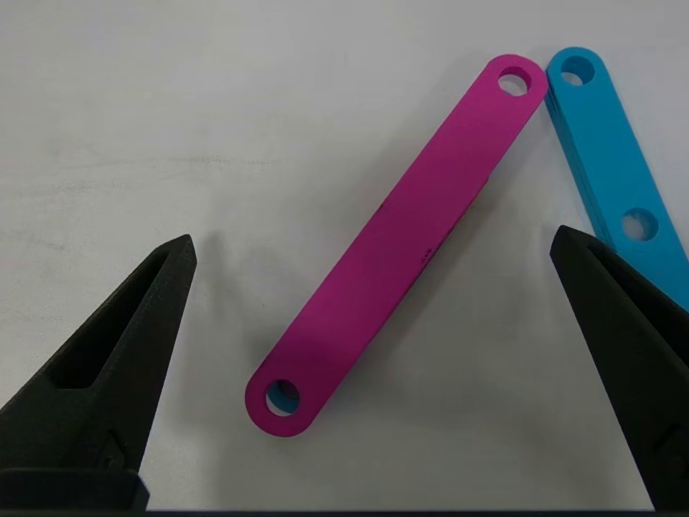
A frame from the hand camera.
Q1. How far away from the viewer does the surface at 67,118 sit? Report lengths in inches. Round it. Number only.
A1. 6

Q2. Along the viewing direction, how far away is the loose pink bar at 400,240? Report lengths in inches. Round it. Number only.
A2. 5

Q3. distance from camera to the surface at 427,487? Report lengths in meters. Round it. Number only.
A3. 0.12

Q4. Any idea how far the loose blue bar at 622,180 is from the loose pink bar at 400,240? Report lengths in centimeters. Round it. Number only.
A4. 7

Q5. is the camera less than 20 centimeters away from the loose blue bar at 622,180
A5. yes

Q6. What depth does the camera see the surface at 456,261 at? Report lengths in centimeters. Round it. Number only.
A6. 14

